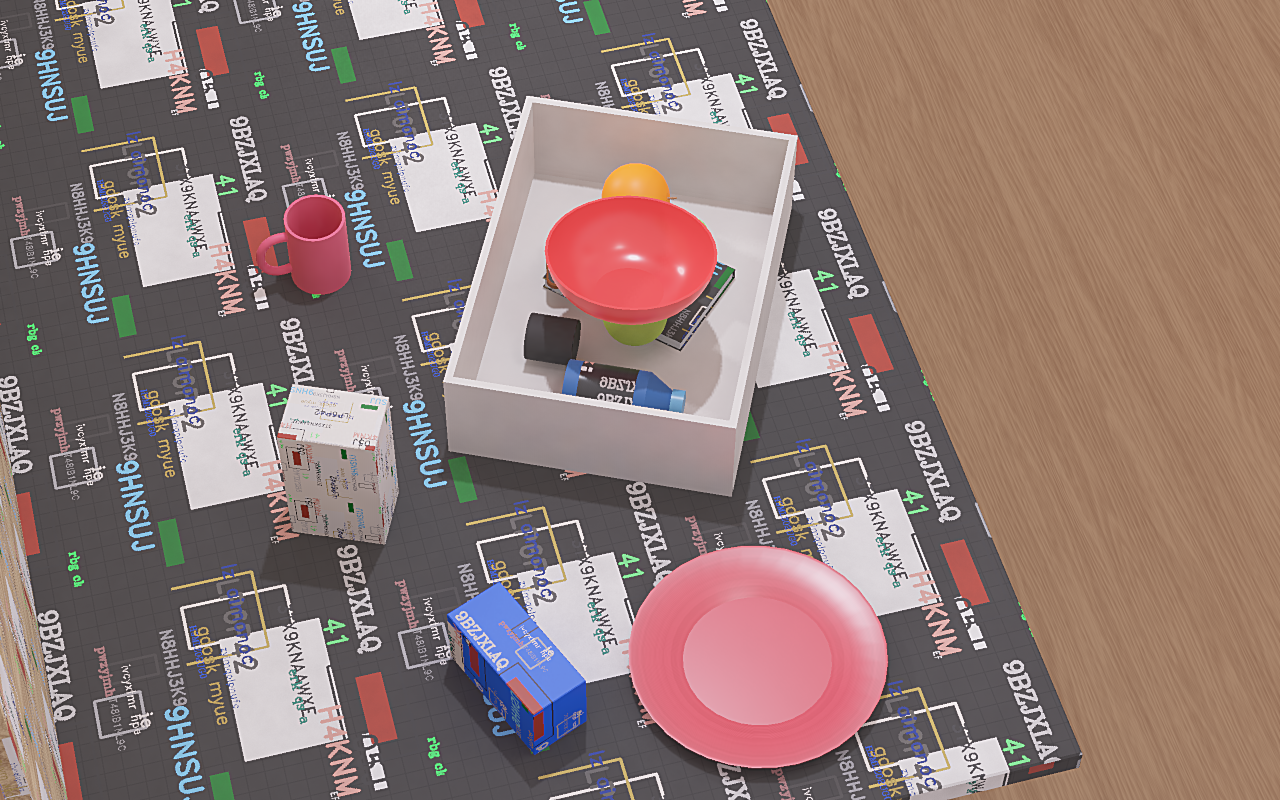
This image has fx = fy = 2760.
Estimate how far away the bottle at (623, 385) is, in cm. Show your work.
True span: about 12.7 cm
Endpoints: (565, 376), (685, 395)
Apparent span = sqrt((685 - 565)^2 + (395 - 376)^2) = 121 px
Depth = focal length * true span / apparent span = 2760 * 12.7 / 121 = 289.7 cm
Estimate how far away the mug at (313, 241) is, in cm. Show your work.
True span: about 9.9 cm
Endpoints: (294, 282), (333, 199)
Apparent span = sqrt((333 - 294)^2 + (282 - 199)^2) = 92 px
Depth = focal length * true span / apparent span = 2760 * 9.9 / 92 = 297.0 cm
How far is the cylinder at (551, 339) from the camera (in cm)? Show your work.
True span: about 5.7 cm
Endpoints: (525, 335), (578, 343)
Apparent span = sqrt((578 - 525)^2 + (343 - 335)^2) = 54 px
Depth = focal length * true span / apparent span = 2760 * 5.7 / 54 = 291.3 cm
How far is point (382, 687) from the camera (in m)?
2.717
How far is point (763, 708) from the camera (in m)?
2.703
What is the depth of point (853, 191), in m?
4.200
